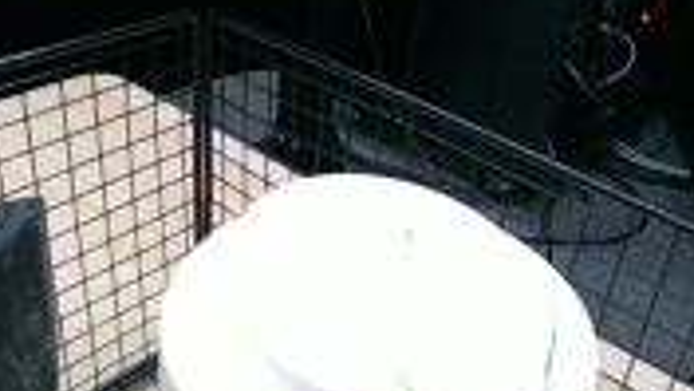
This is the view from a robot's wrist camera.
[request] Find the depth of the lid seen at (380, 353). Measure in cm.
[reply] 14.5 centimetres.
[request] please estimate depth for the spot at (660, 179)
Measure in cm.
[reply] The camera is 189.8 centimetres from the spot at (660, 179).
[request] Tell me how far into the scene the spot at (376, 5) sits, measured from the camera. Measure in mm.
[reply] Around 1625 millimetres.
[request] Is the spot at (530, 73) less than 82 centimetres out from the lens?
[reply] no
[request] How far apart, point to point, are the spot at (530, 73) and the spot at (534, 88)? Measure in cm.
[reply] That's roughly 3.2 centimetres.
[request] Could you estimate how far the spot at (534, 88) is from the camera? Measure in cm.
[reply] Roughly 162.1 centimetres from the viewpoint.
